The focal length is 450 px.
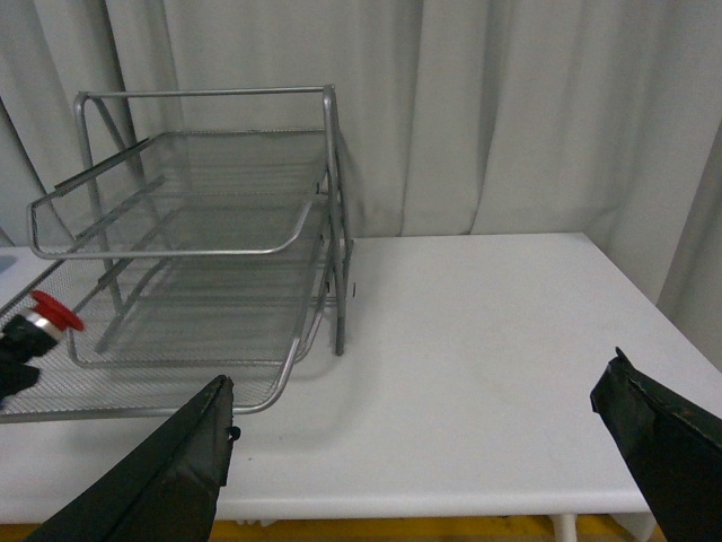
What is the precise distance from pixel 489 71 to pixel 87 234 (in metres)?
0.524

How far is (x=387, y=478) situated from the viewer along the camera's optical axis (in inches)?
14.82

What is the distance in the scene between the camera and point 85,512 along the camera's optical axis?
6.3 cm

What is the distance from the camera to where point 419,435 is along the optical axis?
1.352 ft

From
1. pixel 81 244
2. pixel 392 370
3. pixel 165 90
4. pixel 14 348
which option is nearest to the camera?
pixel 14 348

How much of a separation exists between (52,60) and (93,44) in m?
0.067

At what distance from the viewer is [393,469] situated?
1.258ft

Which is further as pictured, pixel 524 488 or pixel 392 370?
pixel 392 370

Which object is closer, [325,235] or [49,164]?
[325,235]

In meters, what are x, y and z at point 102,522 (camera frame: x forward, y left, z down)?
(0.061, 0.036, 0.034)

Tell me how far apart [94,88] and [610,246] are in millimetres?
808

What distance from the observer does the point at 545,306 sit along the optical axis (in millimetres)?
574

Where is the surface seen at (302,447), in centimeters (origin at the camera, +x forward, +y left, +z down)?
(40.5, 5.3, 15.5)

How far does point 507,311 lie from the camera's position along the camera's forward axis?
569 mm

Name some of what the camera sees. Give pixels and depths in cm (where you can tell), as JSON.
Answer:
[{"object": "white curtain", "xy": [509, 112], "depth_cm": 62.0}, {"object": "white table", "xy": [474, 339], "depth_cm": 52.4}, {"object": "rack", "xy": [192, 248]}]

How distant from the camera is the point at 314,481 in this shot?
37.6 cm

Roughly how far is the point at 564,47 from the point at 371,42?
25.3 centimetres

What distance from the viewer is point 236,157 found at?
2.145ft
